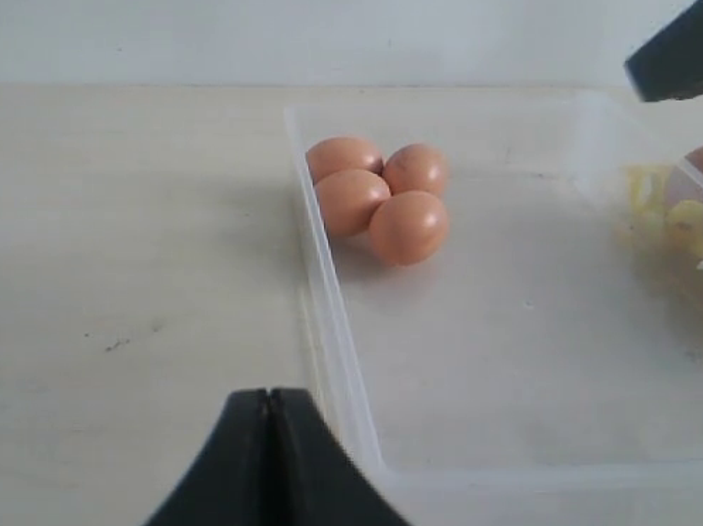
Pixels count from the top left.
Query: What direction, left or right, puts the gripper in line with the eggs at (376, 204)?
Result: right
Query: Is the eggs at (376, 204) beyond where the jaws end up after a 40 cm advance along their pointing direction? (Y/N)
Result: N
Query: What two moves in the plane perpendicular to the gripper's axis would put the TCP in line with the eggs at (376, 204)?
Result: 6.7 cm to the right and 4.4 cm down
